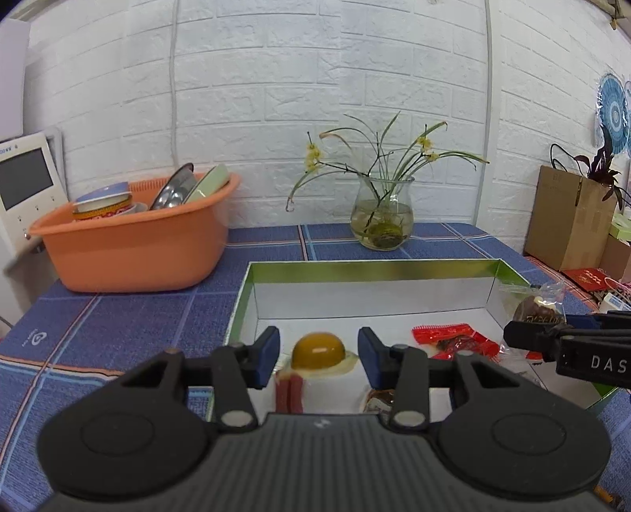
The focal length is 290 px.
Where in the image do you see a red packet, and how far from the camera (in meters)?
(453,338), 0.259 meters

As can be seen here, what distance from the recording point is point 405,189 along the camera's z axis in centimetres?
46.1

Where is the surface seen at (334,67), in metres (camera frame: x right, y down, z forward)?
(0.016, -0.359, 0.457)

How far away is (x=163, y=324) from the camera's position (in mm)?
285

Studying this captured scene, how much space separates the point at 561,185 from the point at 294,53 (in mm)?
677

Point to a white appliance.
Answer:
[23, 184]

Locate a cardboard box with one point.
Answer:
(568, 220)

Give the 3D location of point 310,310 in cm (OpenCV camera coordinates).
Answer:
(-1.5, 4.9, 29.8)

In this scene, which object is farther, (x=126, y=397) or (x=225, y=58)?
(x=225, y=58)

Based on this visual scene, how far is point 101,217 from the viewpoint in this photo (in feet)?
1.081

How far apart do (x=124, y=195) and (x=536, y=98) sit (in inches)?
35.86

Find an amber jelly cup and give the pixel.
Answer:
(317,348)

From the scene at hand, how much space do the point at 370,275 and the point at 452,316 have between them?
0.116 meters

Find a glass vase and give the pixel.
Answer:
(382, 220)

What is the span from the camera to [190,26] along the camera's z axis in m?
0.370

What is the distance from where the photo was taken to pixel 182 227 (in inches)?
11.72

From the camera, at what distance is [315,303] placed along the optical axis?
0.295m

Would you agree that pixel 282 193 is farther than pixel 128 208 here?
Yes

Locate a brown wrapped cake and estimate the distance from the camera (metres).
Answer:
(538,309), 0.168 metres

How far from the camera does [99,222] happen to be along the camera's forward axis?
0.252 metres

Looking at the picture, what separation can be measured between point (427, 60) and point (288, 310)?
1.789 ft

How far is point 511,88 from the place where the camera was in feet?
1.641

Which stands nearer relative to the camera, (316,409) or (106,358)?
(316,409)
